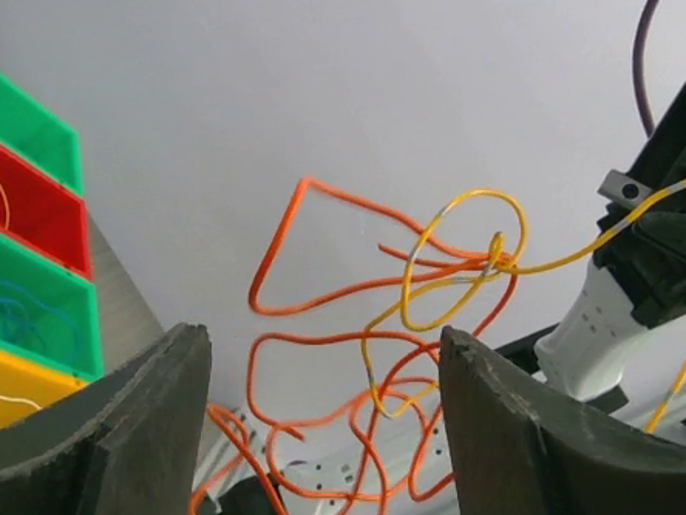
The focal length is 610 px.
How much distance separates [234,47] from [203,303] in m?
0.364

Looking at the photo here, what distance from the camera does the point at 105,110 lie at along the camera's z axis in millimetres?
855

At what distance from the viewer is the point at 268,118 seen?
834 millimetres

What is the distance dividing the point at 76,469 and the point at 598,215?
832 mm

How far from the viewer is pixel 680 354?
32.25 inches

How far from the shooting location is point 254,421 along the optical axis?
3.040 feet

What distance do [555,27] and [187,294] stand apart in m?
0.619

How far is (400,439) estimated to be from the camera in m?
0.572

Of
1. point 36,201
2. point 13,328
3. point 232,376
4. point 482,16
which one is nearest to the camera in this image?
point 13,328

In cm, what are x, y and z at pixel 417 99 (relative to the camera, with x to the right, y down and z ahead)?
(9.9, -21.0, 81.0)

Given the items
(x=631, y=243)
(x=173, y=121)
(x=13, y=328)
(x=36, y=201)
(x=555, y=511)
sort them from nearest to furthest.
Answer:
(x=555, y=511), (x=631, y=243), (x=13, y=328), (x=36, y=201), (x=173, y=121)

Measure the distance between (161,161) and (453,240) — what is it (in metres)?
0.425

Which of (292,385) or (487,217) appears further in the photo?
(292,385)

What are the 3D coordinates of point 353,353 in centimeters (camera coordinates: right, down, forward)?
(1.4, 14.0, 89.0)

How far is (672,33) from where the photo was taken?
2.497ft

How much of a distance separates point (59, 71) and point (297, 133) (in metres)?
0.354

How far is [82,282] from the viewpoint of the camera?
0.585m

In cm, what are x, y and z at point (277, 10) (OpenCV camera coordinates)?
(-8.8, -33.1, 81.0)

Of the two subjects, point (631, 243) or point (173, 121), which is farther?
point (173, 121)

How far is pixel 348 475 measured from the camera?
1.861 feet

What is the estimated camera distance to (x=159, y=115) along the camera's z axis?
0.849 m

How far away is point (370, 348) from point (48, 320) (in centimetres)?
44.8

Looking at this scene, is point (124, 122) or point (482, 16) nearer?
point (482, 16)
